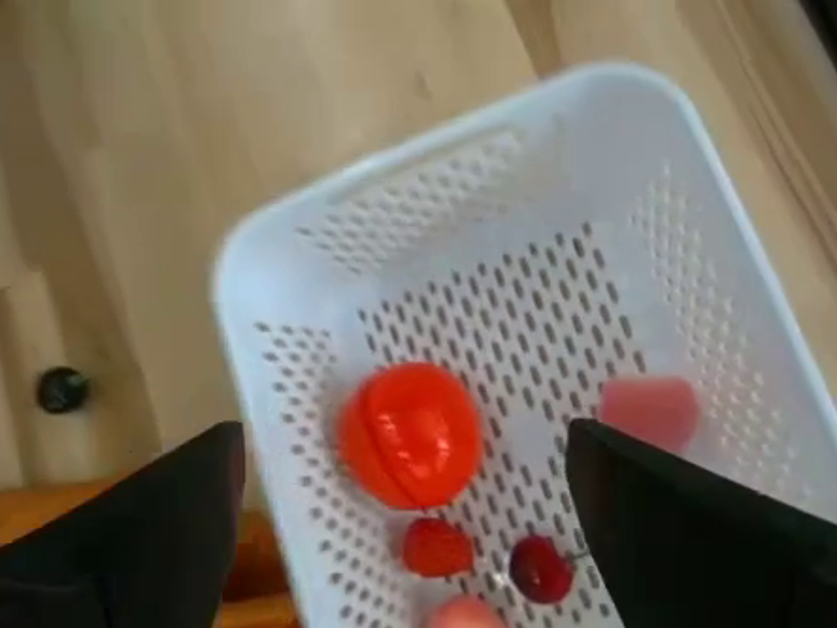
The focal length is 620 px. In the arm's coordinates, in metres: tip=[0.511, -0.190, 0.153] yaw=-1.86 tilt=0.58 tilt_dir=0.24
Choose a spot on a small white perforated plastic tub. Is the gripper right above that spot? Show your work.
Small white perforated plastic tub: pixel (528, 251)
Where the gripper would land: (497, 432)
Error right in the picture ≈ 0.015 m
Error up in the picture ≈ 0.072 m
Picture right, in the arm's axes = (cos(yaw), sin(yaw)) = (cos(-1.86), sin(-1.86)) = (-0.285, -0.958)
Picture up, in the arm's axes = (-sin(yaw), cos(yaw)) = (0.958, -0.285)
Move = error right × picture right + error up × picture up = 0.015 × (-0.285, -0.958) + 0.072 × (0.958, -0.285) = (0.065, -0.035) m
Target = tip + move = (0.511, -0.190) + (0.065, -0.035) = (0.576, -0.225) m
Length of the move = √(0.065² + (-0.035)²) = 0.074 m
Lined up (within 0.02 m)? 0.074 ≥ 0.02, so no
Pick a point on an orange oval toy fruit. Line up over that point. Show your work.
Orange oval toy fruit: pixel (411, 421)
Where the gripper would land: (497, 432)
Error right in the picture ≈ -0.024 m
Error up in the picture ≈ 0.004 m
Picture right, in the arm's axes = (cos(yaw), sin(yaw)) = (cos(-1.86), sin(-1.86)) = (-0.285, -0.958)
Picture up, in the arm's axes = (-sin(yaw), cos(yaw)) = (0.958, -0.285)
Move = error right × picture right + error up × picture up = -0.024 × (-0.285, -0.958) + 0.004 × (0.958, -0.285) = (0.011, 0.022) m
Target = tip + move = (0.511, -0.190) + (0.011, 0.022) = (0.522, -0.168) m
Length of the move = √(0.011² + 0.022²) = 0.025 m
Already lined up (within 0.02 m)? 0.025 ≥ 0.02, so no
